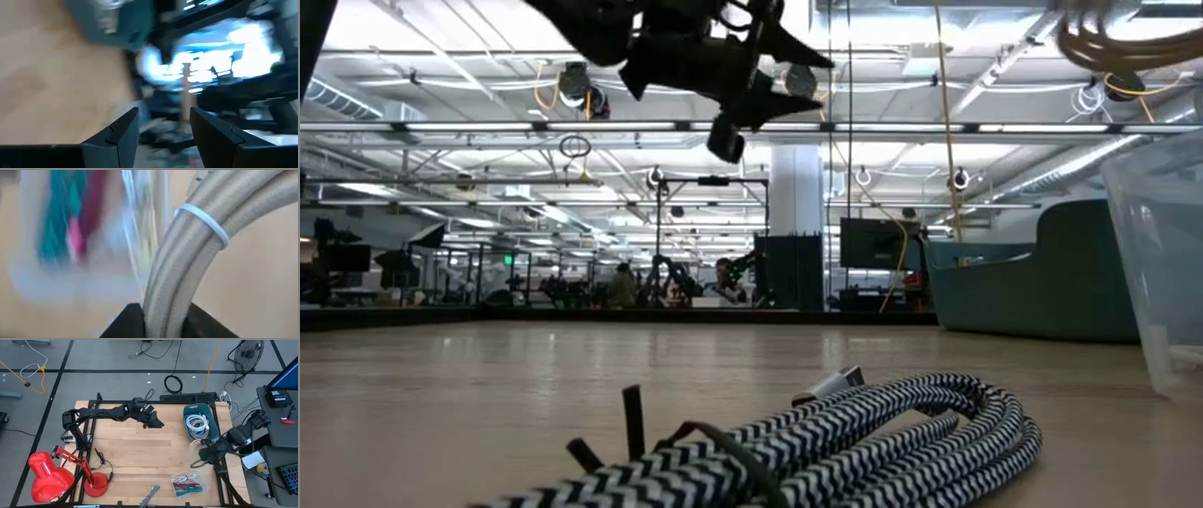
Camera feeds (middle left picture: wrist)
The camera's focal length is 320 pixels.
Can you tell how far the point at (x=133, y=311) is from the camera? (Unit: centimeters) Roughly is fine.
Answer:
10
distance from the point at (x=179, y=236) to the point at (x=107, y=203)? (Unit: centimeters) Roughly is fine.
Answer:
25
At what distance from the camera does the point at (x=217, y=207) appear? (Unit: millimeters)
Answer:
83
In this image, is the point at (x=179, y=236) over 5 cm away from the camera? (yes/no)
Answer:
yes
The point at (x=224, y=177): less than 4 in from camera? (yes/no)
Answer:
yes
